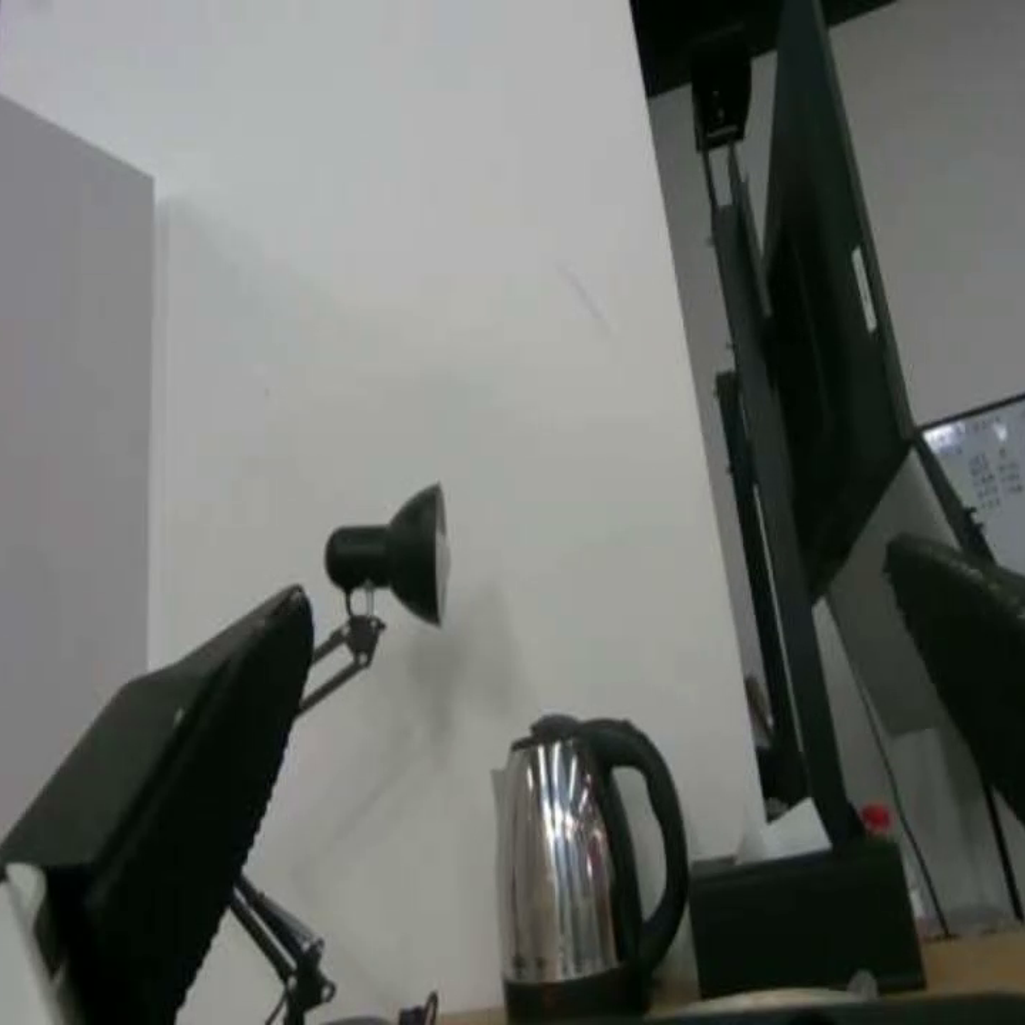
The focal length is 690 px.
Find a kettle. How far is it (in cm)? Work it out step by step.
Location: (578, 944)
Opposite edges: (497, 868), (688, 868)
Size in pixels = 688 - 497 = 191 px
True size: about 20.4 cm
Distance = focal length * true size / size in pixels = 690 * 20.4 / 191 = 73.7 cm
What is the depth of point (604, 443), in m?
0.912
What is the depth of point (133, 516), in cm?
104.2
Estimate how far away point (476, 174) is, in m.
0.996
